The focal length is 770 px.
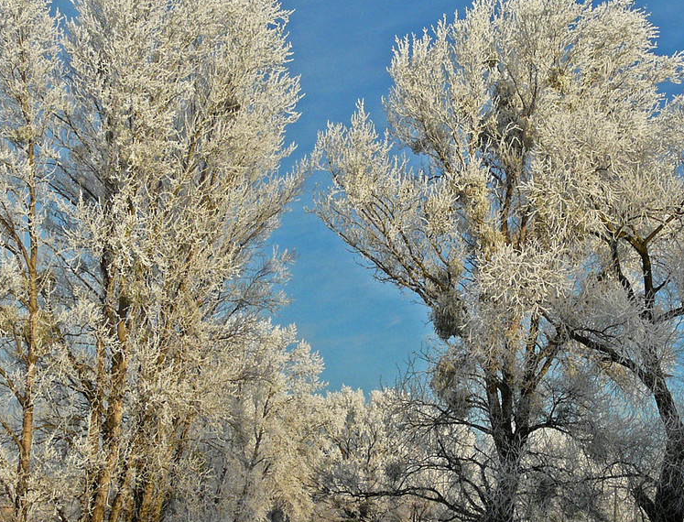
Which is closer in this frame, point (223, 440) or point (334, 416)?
point (223, 440)

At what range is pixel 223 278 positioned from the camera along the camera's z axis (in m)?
17.6

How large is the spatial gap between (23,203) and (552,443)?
442 inches

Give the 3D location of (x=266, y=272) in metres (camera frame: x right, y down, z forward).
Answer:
(-1.76, 0.29, 18.82)

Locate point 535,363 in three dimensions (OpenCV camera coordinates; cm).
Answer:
(395, 208, 1533)

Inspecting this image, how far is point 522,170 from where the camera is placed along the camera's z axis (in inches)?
678

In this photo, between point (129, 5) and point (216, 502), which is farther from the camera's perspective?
point (216, 502)

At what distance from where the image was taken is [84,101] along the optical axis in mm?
16401

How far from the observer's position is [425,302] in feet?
55.1

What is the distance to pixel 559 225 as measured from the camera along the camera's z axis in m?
14.7

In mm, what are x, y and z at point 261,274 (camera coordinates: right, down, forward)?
(-1860, 337, 18771)

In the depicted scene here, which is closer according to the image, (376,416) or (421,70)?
(421,70)

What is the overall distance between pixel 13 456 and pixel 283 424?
19.3m

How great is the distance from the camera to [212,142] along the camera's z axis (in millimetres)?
17004

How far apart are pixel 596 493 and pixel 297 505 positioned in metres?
24.5

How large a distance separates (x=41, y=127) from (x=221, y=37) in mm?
4646

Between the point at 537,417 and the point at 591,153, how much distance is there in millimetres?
5278

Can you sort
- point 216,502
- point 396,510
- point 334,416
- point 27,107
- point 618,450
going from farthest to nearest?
point 334,416 → point 396,510 → point 216,502 → point 27,107 → point 618,450

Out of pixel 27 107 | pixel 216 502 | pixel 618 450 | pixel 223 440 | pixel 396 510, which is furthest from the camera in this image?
pixel 396 510

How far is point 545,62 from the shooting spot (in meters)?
17.0

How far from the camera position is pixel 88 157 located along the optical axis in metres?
16.8

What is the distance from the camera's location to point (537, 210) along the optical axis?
1465cm

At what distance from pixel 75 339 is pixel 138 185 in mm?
3211
